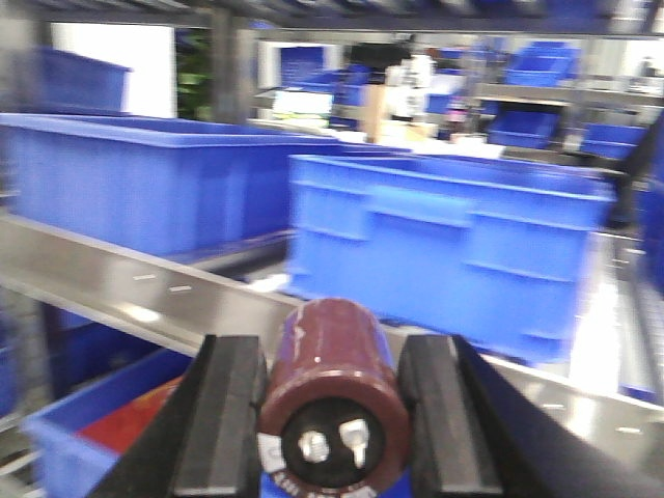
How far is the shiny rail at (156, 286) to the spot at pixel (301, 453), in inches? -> 22.4 inches.
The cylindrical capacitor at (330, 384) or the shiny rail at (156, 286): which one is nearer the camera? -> The cylindrical capacitor.
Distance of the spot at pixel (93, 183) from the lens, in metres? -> 0.654 metres.
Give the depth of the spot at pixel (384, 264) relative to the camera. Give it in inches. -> 21.0 inches.
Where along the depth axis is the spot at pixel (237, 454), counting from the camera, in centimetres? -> 8.0 centimetres.
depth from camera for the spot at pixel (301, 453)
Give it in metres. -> 0.098 metres.
